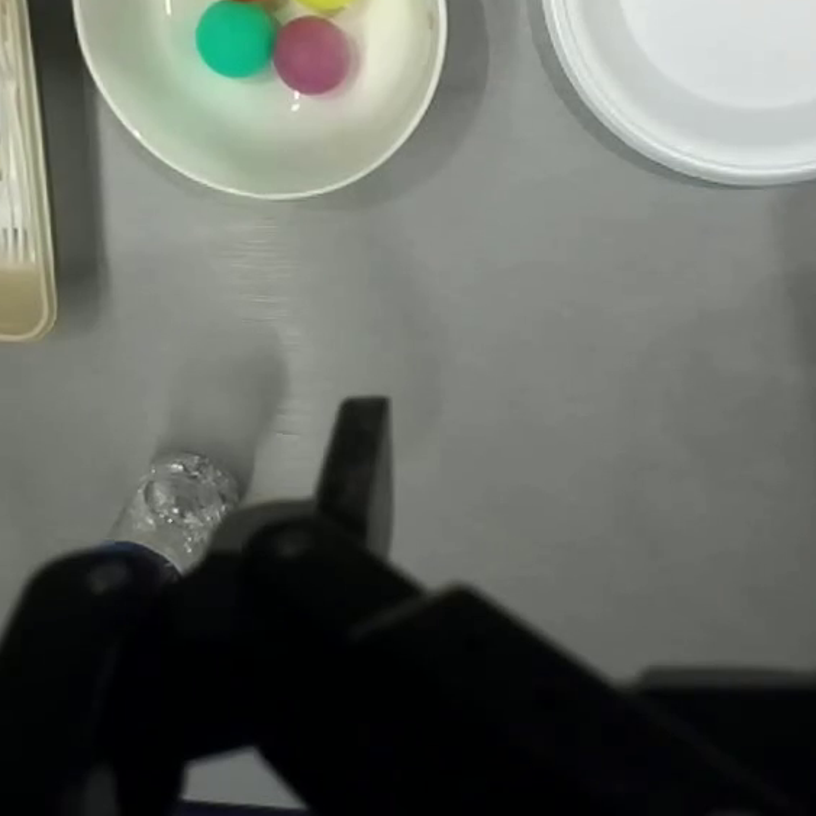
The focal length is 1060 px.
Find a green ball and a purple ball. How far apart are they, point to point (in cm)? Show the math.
Green ball: at (236, 39), depth ~ 52.9 cm
Purple ball: at (313, 54), depth ~ 53.0 cm
Offset in the image plane ~ 3.9 cm
Depth offset = 53.0 - 52.9 = 0.1 cm
Total distance = sqrt(offset in the image plane**2 + depth offset**2) = sqrt(3.9**2 + 0.1**2) = 3.9 cm
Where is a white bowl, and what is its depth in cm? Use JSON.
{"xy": [260, 152], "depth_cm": 55.3}
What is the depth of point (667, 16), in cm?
54.6
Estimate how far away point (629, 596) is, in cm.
70.8
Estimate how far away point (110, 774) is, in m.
0.09
